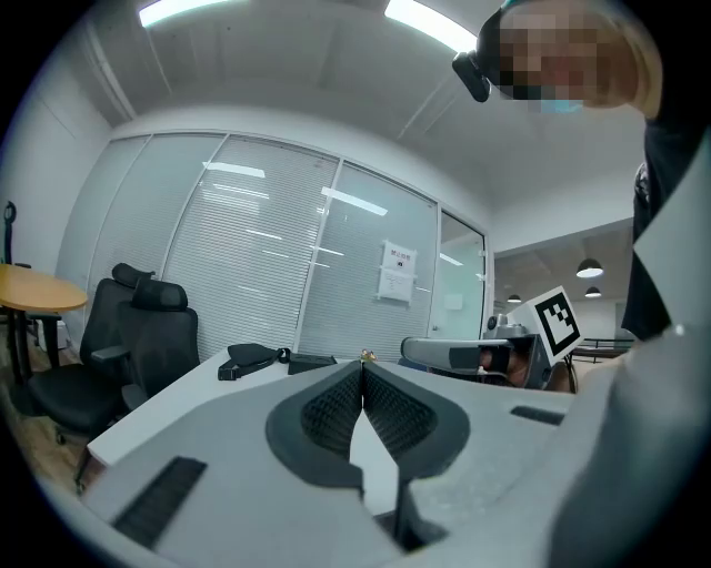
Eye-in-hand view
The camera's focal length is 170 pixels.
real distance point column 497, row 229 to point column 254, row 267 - 9 ft
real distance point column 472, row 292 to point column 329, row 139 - 7 ft
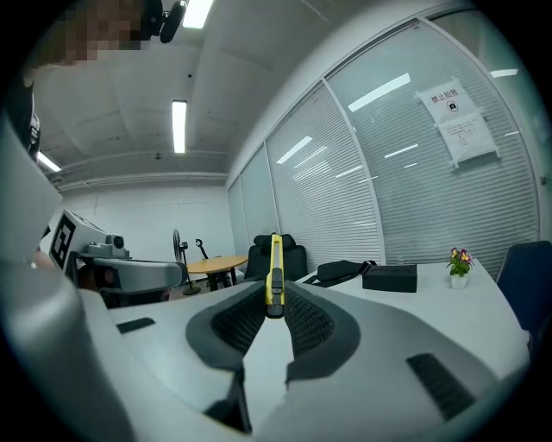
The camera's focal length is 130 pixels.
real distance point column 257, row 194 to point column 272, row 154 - 2 ft
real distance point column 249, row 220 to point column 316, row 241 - 5 ft
